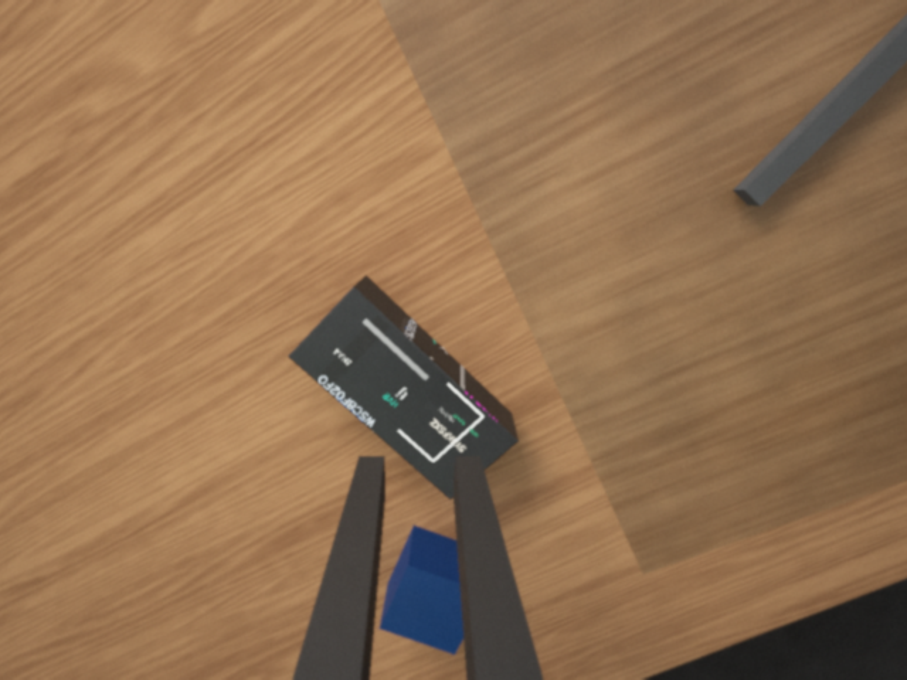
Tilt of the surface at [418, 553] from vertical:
0°
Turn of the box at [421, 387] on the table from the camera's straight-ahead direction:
47°
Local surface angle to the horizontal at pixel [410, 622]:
0°
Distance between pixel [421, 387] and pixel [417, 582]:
4 inches
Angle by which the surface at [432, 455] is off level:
0°
